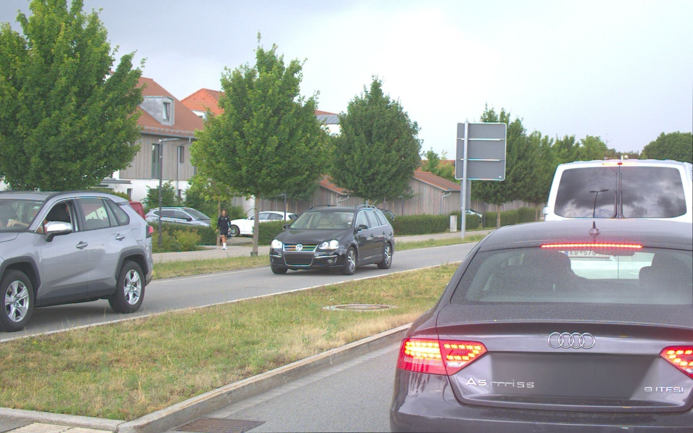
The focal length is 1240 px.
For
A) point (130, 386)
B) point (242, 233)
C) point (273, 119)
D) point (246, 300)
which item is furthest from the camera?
point (242, 233)

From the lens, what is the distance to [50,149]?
27559 millimetres

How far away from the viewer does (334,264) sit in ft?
83.1

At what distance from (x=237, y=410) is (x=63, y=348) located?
11.0 feet

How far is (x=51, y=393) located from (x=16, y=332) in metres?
5.01

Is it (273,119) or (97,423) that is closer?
(97,423)

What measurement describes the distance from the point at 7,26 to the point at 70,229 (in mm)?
15166

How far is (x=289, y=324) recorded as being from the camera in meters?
14.3

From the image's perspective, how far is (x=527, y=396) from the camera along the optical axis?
5010 mm

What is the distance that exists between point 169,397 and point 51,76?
19815 millimetres

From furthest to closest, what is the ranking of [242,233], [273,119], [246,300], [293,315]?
[242,233] → [273,119] → [246,300] → [293,315]

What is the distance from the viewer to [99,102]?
91.9 ft

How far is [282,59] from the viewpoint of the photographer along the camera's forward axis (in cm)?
4055

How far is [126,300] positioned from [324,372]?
630cm

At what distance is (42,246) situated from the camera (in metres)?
14.4

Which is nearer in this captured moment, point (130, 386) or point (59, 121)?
point (130, 386)

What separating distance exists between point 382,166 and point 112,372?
40.5 meters

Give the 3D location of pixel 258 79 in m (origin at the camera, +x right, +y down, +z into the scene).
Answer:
(-2.76, -4.28, 40.11)

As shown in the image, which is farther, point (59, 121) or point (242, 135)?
point (242, 135)

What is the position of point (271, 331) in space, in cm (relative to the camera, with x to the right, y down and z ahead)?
(-79, 129, 1345)

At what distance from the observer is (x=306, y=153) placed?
1565 inches

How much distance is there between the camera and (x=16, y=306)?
13996mm

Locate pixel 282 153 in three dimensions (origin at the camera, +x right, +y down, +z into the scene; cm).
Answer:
(-194, -185, 3904)
